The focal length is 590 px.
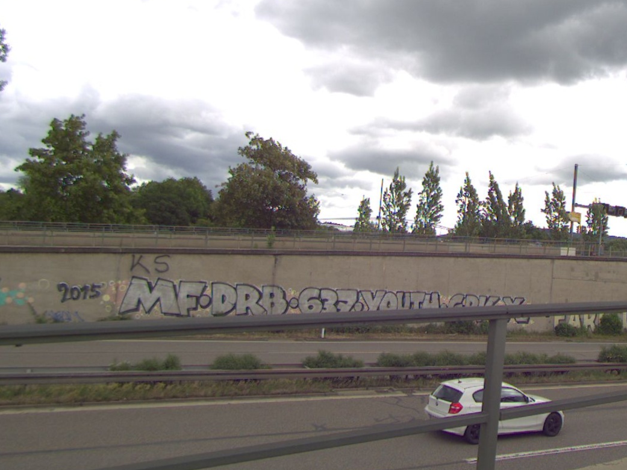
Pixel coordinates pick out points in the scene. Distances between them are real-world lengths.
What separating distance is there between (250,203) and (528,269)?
68.8 ft

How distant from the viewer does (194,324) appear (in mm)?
33089

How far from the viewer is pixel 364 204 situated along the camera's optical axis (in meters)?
49.5

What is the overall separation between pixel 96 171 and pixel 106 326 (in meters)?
12.7

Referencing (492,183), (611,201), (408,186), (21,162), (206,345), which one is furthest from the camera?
(611,201)

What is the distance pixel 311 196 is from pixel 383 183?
1478 centimetres

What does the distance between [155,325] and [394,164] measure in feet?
108

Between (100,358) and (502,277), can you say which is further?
(502,277)

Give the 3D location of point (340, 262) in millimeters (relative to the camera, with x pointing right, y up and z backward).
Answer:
(1756, -1589, -36753)

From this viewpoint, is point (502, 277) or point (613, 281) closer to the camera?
point (502, 277)

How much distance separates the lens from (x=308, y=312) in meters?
36.2

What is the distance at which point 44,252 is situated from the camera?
31.1 meters

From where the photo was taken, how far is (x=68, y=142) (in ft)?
134

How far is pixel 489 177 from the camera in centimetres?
6322

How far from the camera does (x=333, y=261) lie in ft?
120

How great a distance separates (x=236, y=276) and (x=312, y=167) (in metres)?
14.7

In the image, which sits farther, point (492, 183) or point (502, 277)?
point (492, 183)

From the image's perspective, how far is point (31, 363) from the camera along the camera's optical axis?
72.9ft

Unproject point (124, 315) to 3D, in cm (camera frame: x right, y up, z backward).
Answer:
(-929, -390, -3204)

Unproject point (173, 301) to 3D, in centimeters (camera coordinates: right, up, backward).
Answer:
(-722, -343, -3319)

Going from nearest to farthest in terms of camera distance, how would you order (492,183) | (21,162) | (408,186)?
(21,162) → (408,186) → (492,183)

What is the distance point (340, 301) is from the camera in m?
36.7

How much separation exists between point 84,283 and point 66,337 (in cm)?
418
